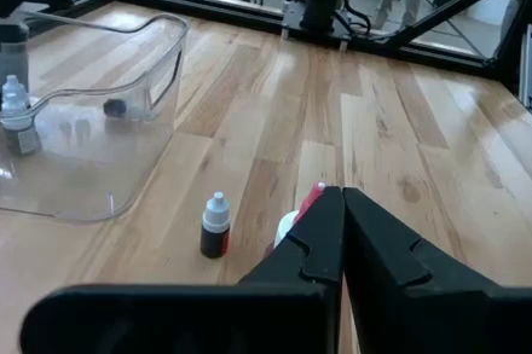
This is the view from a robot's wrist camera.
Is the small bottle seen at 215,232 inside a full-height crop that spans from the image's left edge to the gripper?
yes
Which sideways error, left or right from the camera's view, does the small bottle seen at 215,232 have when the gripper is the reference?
left
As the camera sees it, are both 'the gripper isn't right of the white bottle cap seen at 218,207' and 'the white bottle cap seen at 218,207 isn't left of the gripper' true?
no
